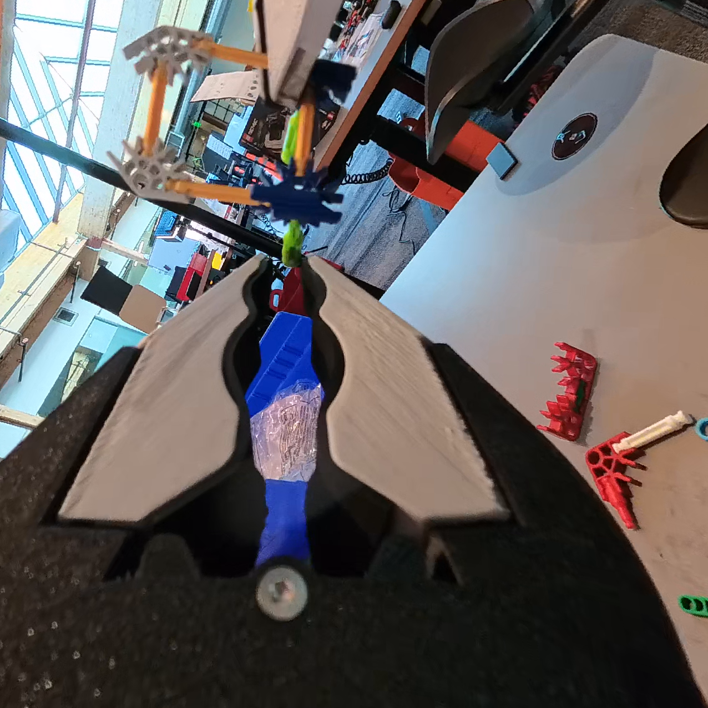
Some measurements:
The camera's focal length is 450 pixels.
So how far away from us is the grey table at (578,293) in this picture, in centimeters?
28.8 cm

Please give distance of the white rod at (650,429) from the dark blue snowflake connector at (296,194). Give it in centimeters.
19.9 cm

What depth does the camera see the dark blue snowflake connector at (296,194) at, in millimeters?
102 mm

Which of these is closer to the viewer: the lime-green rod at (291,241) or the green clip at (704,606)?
the lime-green rod

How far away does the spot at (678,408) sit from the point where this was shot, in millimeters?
222 mm

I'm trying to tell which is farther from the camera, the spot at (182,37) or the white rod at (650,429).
the white rod at (650,429)

